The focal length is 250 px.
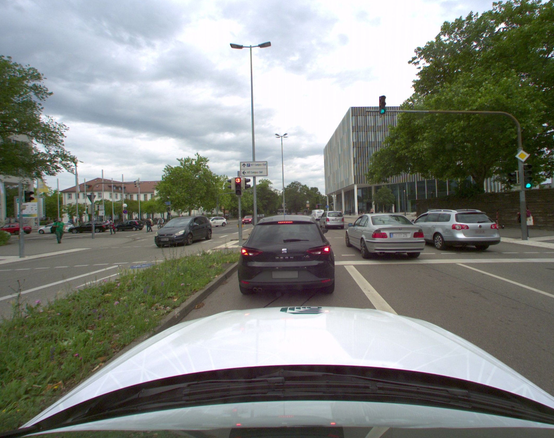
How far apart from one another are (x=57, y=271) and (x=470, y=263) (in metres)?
12.4

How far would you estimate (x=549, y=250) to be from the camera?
8163mm

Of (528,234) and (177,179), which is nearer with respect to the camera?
(528,234)

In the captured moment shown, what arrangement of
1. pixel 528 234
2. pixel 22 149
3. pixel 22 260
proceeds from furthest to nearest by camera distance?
pixel 22 149, pixel 22 260, pixel 528 234

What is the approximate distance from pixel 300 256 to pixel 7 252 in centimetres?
1868

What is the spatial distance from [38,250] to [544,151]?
35847mm

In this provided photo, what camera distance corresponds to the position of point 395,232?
641cm

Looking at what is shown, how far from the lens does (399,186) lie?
217ft

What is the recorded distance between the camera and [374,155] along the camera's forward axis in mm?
20718

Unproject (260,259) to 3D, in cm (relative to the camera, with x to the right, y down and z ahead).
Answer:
(-26, 66, 428)

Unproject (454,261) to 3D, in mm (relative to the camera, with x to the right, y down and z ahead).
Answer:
(5113, 1199, 6945)

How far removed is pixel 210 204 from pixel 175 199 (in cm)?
1503

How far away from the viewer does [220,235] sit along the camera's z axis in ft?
66.2

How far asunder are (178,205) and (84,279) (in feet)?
123

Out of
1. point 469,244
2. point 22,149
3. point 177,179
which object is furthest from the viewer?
point 177,179

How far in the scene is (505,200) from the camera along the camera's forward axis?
601 inches

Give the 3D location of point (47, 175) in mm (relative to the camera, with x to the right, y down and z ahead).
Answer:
(-21139, -4002, 25372)

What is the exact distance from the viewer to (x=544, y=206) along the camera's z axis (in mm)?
12915

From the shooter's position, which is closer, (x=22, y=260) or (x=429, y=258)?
(x=429, y=258)

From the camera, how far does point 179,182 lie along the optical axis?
44546 millimetres

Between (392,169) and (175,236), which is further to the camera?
(392,169)

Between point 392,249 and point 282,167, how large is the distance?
3726 cm

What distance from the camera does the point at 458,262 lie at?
6.72 m
